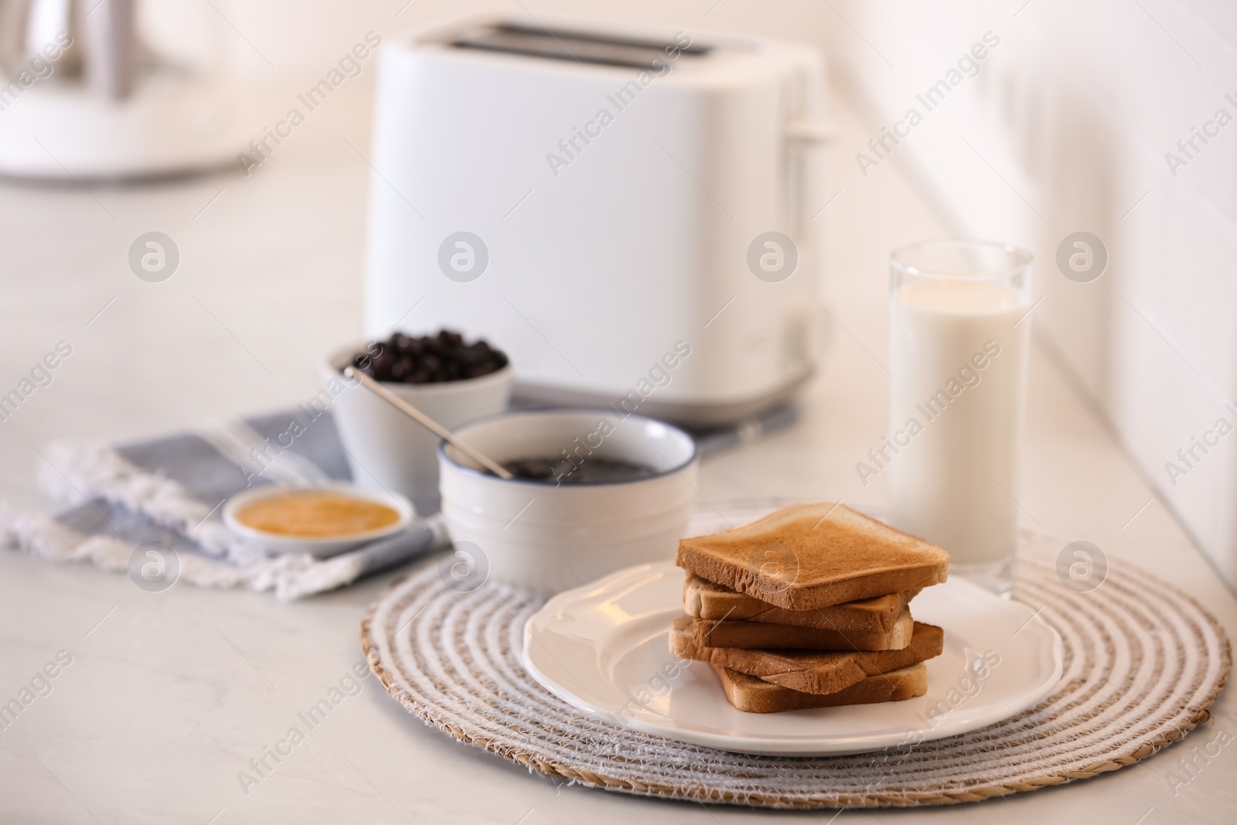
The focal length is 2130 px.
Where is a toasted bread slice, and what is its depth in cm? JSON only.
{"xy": [814, 557], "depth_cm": 90.5}
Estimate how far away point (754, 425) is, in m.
1.272
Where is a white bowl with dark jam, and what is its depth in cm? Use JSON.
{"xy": [569, 494], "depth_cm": 100.1}
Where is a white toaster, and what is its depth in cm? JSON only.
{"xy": [603, 212], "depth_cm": 123.4}
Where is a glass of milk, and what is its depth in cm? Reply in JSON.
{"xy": [958, 401], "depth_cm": 99.8}
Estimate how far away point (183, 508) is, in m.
1.132
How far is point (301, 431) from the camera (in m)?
1.265
